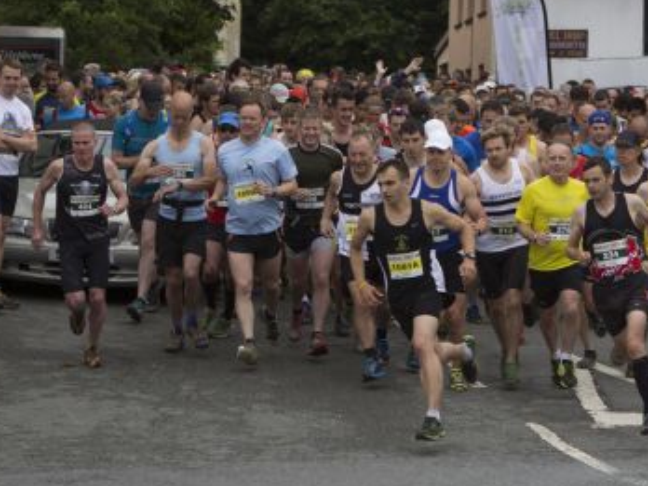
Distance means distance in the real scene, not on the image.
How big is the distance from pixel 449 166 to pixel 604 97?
968 cm

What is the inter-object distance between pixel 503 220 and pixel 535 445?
3.31 meters

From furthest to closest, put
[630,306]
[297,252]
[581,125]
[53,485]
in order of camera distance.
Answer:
1. [581,125]
2. [297,252]
3. [630,306]
4. [53,485]

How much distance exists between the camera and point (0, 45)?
33.2 metres

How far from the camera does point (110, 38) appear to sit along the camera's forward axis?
36.5 meters

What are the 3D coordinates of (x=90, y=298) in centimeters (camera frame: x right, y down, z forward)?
(-175, 42, 1755)

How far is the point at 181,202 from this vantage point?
61.4 ft

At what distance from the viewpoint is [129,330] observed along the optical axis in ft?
65.4

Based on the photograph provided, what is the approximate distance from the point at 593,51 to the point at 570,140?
2385 cm

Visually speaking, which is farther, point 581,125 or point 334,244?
point 581,125

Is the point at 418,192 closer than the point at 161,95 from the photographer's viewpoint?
Yes

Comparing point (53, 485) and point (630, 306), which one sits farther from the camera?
point (630, 306)

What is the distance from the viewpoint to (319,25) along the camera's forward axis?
245 feet

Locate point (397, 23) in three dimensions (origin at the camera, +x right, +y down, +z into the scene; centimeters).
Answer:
(238, -712, 7595)

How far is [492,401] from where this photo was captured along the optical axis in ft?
54.7

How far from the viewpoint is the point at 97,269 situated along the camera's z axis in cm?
1753

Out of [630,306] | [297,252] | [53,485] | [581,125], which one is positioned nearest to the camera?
[53,485]

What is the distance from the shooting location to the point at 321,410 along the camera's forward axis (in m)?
16.0

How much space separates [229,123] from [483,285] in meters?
2.37

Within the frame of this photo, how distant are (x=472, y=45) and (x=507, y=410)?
3693 cm

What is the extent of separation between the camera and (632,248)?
16152 mm

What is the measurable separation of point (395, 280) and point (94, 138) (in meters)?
3.16

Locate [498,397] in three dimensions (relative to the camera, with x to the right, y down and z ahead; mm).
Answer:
(1256, 1115, 16872)
